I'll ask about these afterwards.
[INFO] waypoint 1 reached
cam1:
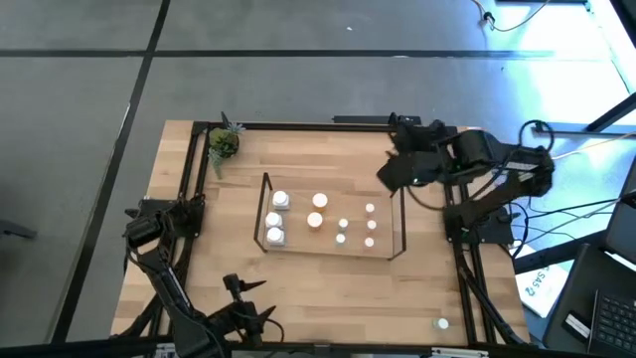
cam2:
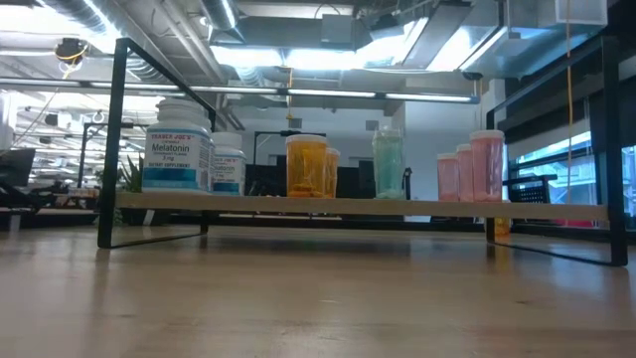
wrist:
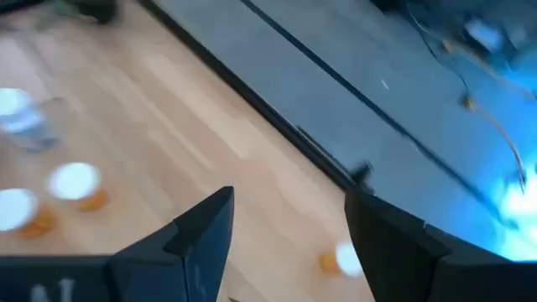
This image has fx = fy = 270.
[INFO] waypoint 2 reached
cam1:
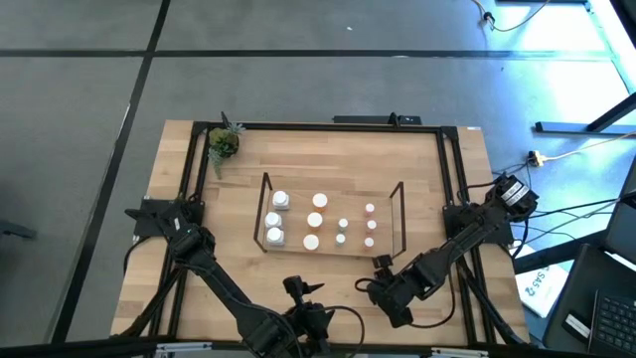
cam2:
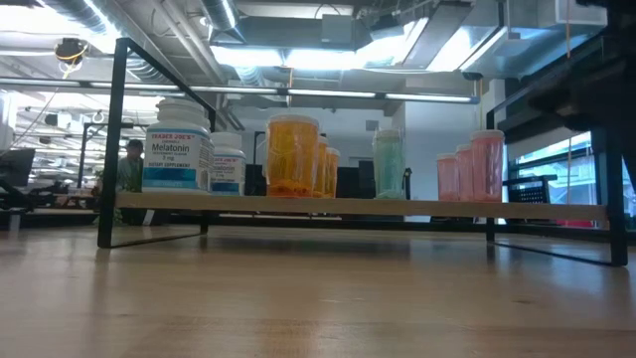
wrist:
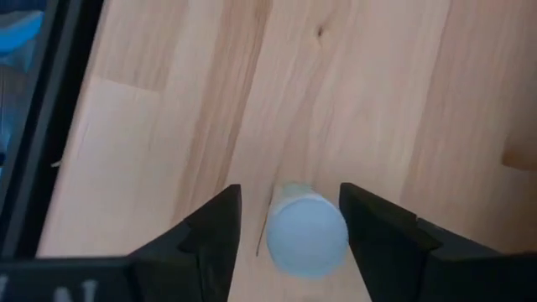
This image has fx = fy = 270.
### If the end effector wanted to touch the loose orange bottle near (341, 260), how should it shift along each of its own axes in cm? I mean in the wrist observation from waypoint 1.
right 10.0 centimeters, down 24.1 centimeters, forward 22.6 centimeters

